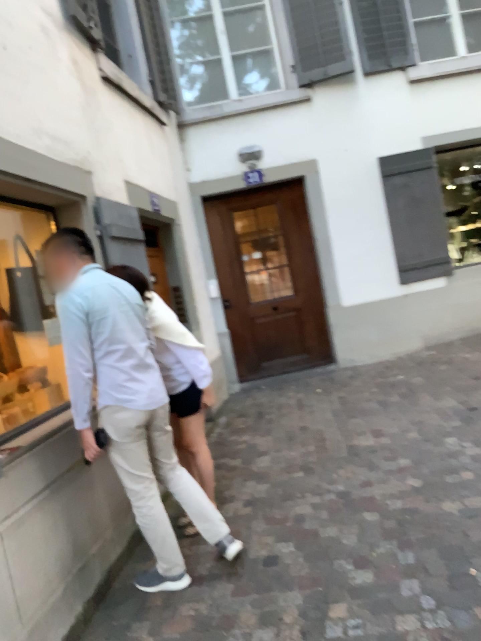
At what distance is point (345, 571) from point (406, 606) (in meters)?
0.33

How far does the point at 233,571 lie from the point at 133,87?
3.51 m

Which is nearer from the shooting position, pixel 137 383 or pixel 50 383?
pixel 137 383

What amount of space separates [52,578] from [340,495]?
5.16 feet

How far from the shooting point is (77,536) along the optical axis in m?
2.43

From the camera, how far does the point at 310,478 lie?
133 inches

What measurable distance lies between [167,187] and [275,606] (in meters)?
3.45

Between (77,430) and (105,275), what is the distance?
0.72m

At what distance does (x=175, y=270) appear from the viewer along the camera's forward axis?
15.8ft

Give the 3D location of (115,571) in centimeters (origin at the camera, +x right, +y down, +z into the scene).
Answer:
(-62, 129, 270)

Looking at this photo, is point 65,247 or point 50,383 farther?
point 50,383

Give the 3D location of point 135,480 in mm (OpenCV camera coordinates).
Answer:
(-459, 739, 2385)

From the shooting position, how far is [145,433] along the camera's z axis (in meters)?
2.42

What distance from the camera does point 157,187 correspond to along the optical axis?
173 inches

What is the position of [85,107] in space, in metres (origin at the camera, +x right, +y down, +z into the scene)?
(-0.97, -1.29, 3.39)

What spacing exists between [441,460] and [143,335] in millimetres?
1942

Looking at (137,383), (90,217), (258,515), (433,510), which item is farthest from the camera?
(90,217)

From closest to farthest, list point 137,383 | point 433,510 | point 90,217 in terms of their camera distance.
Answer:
1. point 137,383
2. point 433,510
3. point 90,217

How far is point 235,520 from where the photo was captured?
3.02 meters

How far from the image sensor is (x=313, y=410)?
4.74 meters

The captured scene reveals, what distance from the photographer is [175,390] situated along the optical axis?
300 cm

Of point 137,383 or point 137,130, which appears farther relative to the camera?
point 137,130

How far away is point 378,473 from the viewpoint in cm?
321
